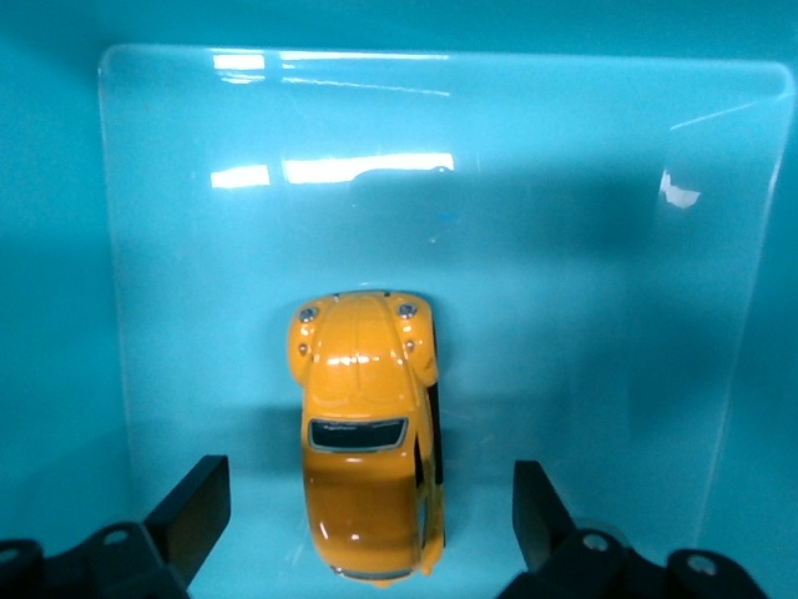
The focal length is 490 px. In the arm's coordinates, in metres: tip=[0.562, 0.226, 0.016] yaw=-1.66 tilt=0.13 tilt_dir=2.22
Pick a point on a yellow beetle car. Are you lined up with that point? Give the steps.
Yellow beetle car: at (367, 437)
Going straight down, the gripper lands at: (372, 487)
Offset right in the image ≈ 0.001 m
Offset up in the image ≈ 0.025 m
Image right, in the arm's axes = (cos(yaw), sin(yaw)) = (cos(-1.66), sin(-1.66)) = (-0.089, -0.996)
Image up, in the arm's axes = (-sin(yaw), cos(yaw)) = (0.996, -0.089)
Move = offset right × image right + offset up × image up = 0.001 × (-0.089, -0.996) + 0.025 × (0.996, -0.089) = (0.025, -0.003) m
Goal = tip + move = (0.562, 0.226) + (0.025, -0.003) = (0.587, 0.223) m
Distance to move = √(0.025² + (-0.003)²) = 0.025 m
Lined up (within 0.02 m)? 0.025 ≥ 0.02, so no
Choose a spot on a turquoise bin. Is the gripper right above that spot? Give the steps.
Turquoise bin: at (586, 224)
Going straight down, the gripper lands at: (372, 487)
Offset right in the image ≈ 0.071 m
Offset up in the image ≈ 0.087 m
Image right, in the arm's axes = (cos(yaw), sin(yaw)) = (cos(-1.66), sin(-1.66)) = (-0.089, -0.996)
Image up, in the arm's axes = (-sin(yaw), cos(yaw)) = (0.996, -0.089)
Move = offset right × image right + offset up × image up = 0.071 × (-0.089, -0.996) + 0.087 × (0.996, -0.089) = (0.080, -0.078) m
Goal = tip + move = (0.562, 0.226) + (0.080, -0.078) = (0.642, 0.148) m
Distance to move = √(0.080² + (-0.078)²) = 0.112 m
Lined up (within 0.02 m)? 0.112 ≥ 0.02, so no
